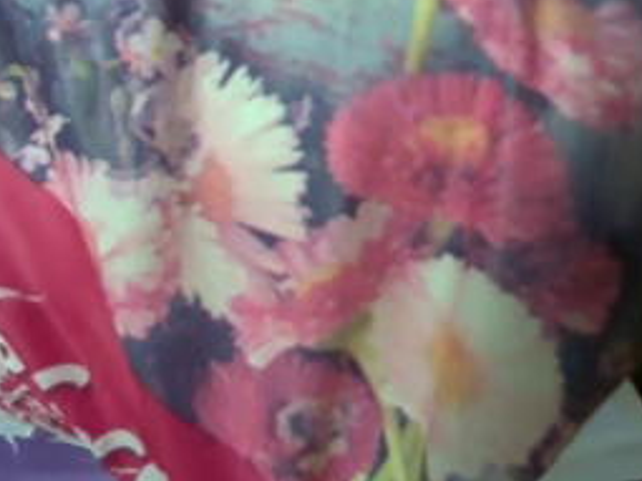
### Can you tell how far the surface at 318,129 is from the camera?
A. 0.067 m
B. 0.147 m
A

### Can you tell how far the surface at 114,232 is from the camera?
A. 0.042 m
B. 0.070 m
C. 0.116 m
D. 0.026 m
B

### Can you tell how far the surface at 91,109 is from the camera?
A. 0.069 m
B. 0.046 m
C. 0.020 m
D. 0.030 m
A

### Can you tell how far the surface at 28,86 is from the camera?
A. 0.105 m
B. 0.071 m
B

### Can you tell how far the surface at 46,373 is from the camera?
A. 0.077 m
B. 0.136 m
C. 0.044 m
A

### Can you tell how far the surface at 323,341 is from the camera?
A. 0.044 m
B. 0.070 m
B

